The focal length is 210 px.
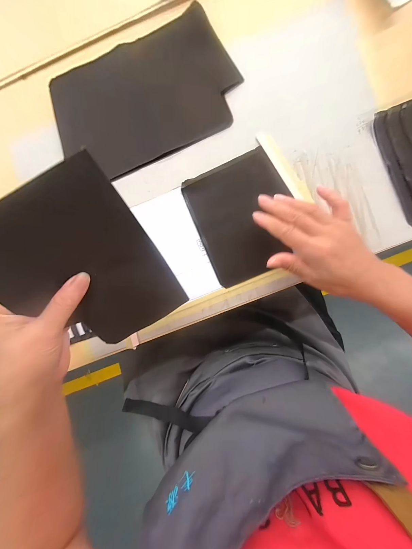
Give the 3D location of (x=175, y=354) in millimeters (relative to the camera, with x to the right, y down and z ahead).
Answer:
(-64, 170, 449)

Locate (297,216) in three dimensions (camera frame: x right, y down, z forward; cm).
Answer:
(10.9, -6.9, 25.3)

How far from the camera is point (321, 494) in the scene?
16.2 cm

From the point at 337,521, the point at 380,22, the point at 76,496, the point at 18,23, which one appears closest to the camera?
the point at 337,521

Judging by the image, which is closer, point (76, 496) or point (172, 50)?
point (76, 496)

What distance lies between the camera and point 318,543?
14.9 centimetres

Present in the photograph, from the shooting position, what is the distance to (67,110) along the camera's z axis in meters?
0.32

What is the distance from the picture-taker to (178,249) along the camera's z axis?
1.057 ft

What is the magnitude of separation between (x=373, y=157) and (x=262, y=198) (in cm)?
18.3

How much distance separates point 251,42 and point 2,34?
1.345 feet

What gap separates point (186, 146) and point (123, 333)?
28.1 cm

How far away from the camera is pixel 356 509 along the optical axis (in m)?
0.15

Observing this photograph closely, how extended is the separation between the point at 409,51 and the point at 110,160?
45.4 cm

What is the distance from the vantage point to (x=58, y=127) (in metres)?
0.32

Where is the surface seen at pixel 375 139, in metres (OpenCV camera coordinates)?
(0.243, -0.193, 0.304)

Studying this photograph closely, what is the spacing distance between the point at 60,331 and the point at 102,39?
419mm

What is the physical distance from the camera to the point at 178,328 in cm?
32.8

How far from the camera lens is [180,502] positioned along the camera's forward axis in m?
0.20

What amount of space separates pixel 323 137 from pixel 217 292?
0.27 meters

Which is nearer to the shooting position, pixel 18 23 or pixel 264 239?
pixel 264 239

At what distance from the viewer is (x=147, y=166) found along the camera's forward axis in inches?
12.61

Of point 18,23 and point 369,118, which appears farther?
point 18,23

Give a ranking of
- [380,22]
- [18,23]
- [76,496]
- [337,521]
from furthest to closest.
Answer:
[18,23] > [380,22] > [76,496] > [337,521]
